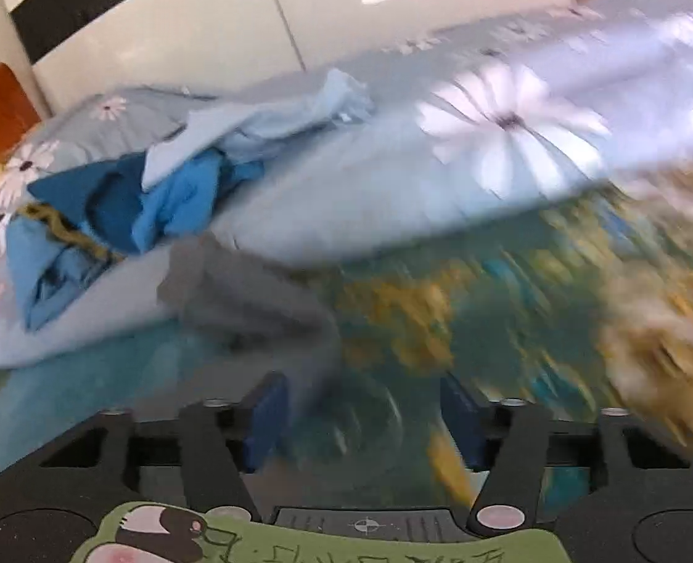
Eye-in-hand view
[request] The spot at pixel (330, 442) or the spot at pixel (253, 213): which one is farther away from the camera?
[reply] the spot at pixel (253, 213)
[request] Camera distance of the spot at pixel (497, 93) in inches?
[reply] 18.9 inches
[request] which one is more distant the spot at pixel (480, 334) or the spot at pixel (355, 204)
[reply] the spot at pixel (355, 204)
[request] I'd like the distance from the camera to the spot at pixel (244, 42). In inches, please.
[reply] 58.6 inches
[request] If you stretched a string from the spot at pixel (253, 213) straight to the spot at pixel (330, 442), how long would it be in inches?
[reply] 10.3 inches
[request] Is the spot at pixel (458, 353) at less than 7 inches from the camera? True or false?
[reply] false
[request] Next, the distance between the spot at pixel (458, 353) and the spot at pixel (497, 93). In inches, please.
[reply] 12.7 inches
